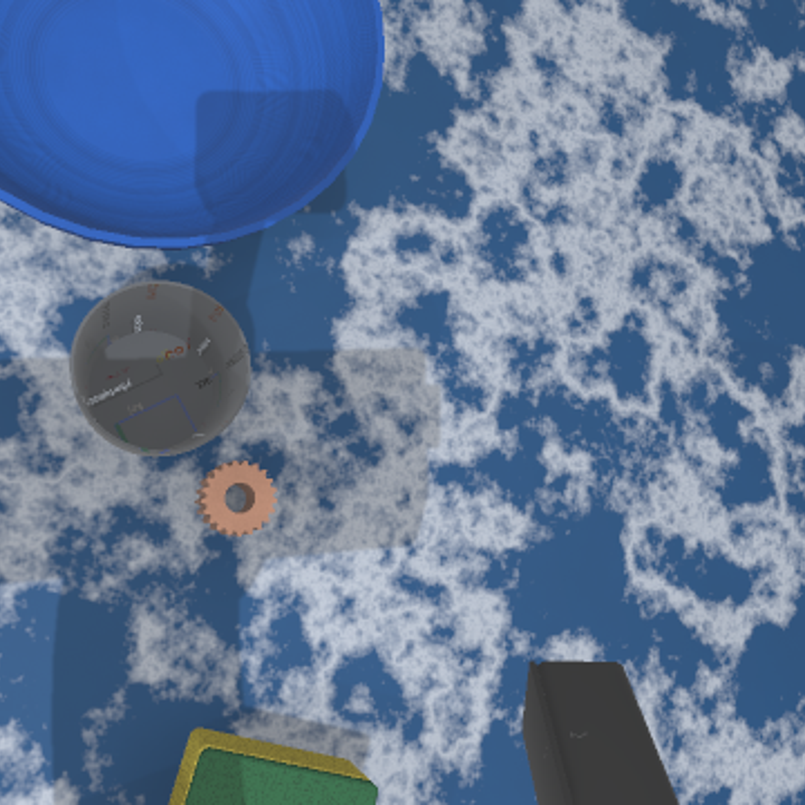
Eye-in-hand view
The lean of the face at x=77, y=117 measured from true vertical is 89°.
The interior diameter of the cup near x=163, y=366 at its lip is 5.5 cm.
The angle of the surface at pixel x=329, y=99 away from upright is 34°.
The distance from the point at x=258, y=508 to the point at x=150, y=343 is 7.8 cm.
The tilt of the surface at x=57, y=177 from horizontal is 38°.
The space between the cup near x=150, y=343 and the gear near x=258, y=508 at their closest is 1.2 cm.
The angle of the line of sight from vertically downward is 22°.
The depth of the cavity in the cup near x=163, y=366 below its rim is 5.6 cm.
